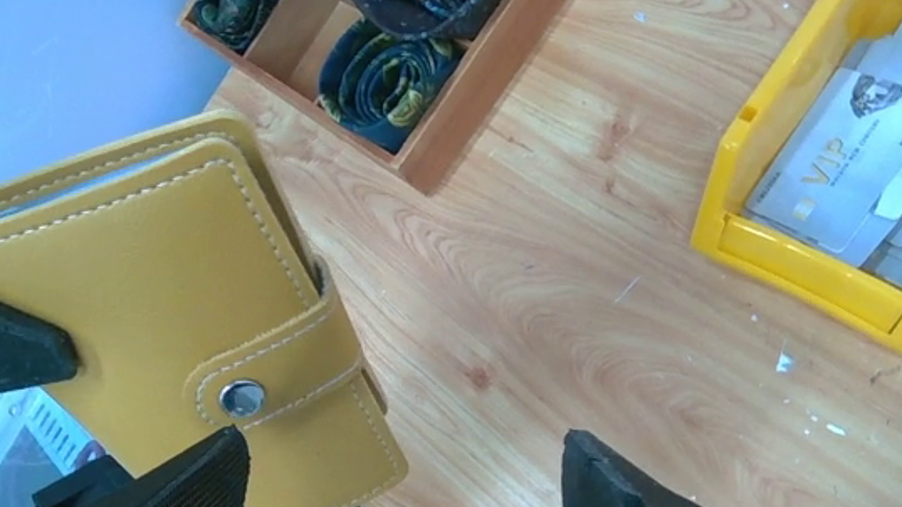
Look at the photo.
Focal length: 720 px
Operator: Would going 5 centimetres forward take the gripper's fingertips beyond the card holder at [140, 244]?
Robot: Yes.
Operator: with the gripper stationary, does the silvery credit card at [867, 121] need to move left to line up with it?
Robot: Yes.
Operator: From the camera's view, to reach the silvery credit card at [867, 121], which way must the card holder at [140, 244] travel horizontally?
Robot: right
